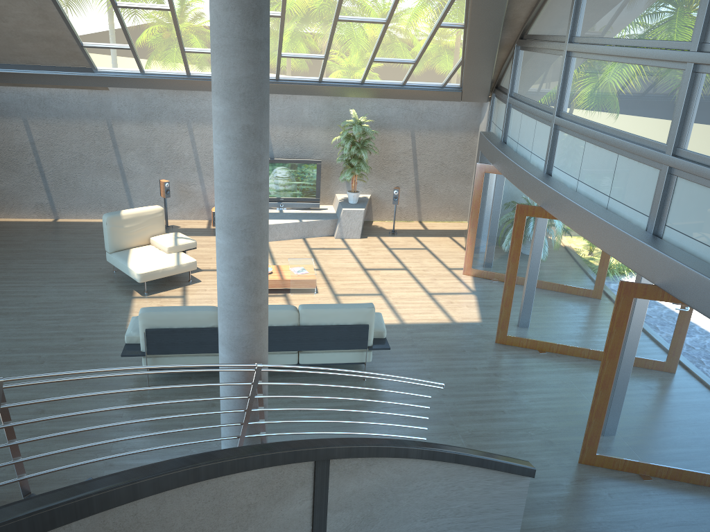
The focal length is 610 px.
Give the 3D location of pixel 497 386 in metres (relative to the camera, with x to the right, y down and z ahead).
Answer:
(1.72, 1.45, 7.41)

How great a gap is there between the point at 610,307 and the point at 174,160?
863cm

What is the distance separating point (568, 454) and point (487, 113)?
7.82 metres

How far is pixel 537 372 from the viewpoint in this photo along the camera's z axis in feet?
25.5

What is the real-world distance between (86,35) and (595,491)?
9.10 metres

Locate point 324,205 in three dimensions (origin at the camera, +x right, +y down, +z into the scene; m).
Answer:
(-0.64, -1.30, 13.15)

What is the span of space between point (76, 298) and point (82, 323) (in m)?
0.85

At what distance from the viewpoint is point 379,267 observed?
1091 cm

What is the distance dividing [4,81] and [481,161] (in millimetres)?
8438

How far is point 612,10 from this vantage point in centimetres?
658

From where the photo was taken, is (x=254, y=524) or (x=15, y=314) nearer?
(x=254, y=524)

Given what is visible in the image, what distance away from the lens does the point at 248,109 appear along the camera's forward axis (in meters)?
4.00

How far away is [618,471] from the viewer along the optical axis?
606 centimetres

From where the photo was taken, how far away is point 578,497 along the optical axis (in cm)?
568

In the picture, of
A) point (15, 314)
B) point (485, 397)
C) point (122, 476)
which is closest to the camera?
point (122, 476)

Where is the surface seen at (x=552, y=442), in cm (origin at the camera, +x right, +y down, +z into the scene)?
(206, 185, 643)

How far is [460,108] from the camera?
42.1 feet

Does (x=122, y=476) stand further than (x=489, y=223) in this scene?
No

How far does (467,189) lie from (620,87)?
23.4 ft

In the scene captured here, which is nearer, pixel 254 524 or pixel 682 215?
pixel 254 524

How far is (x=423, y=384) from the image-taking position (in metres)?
5.63

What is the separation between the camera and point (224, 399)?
4475 millimetres

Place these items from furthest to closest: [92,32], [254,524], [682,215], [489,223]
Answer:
1. [489,223]
2. [92,32]
3. [682,215]
4. [254,524]
